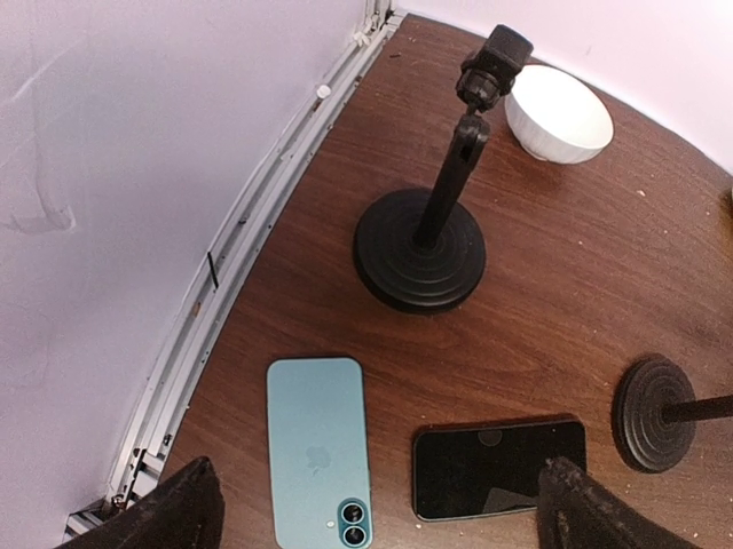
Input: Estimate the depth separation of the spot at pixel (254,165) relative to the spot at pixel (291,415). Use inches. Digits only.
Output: 4.4
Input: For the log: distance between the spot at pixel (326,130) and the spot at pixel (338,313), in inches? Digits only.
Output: 7.6
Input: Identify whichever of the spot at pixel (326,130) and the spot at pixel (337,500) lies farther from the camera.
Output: spot at pixel (326,130)
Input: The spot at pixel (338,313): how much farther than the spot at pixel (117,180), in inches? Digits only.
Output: 4.2
